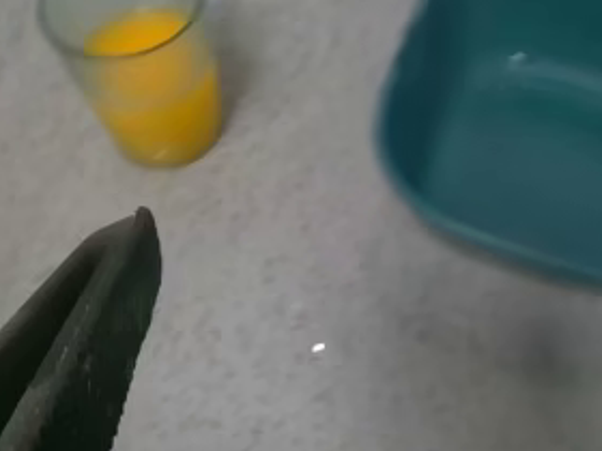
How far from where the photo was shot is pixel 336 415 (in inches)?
14.48

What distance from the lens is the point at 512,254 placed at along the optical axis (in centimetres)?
34.1

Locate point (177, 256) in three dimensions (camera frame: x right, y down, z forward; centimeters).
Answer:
(-7.2, 1.9, 42.1)

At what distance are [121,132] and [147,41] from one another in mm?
54

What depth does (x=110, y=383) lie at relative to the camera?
101 mm

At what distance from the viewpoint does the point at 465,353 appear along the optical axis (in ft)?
1.247

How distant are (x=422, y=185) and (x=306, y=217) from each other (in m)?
0.073

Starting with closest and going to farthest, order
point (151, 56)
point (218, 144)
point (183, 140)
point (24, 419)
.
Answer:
point (24, 419), point (151, 56), point (183, 140), point (218, 144)

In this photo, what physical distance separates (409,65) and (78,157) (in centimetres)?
21.7

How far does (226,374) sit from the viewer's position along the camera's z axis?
1.256ft

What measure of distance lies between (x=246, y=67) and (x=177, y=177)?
9.6 centimetres

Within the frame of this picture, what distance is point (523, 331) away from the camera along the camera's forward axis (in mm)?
384

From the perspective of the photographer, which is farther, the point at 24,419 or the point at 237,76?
the point at 237,76

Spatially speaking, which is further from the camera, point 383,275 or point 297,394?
point 383,275

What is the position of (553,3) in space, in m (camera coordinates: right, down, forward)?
(0.158, -0.138, 0.434)

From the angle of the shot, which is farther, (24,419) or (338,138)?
(338,138)

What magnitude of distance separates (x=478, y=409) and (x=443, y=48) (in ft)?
0.718

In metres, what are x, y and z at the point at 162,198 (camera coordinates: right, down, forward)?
(-0.084, -0.016, 0.441)

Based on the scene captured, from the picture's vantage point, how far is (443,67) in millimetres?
439

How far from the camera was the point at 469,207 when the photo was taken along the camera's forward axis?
42.3 centimetres

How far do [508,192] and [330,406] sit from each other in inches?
6.83

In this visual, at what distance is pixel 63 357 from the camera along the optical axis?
91 millimetres

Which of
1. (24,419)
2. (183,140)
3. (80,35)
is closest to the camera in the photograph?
(24,419)
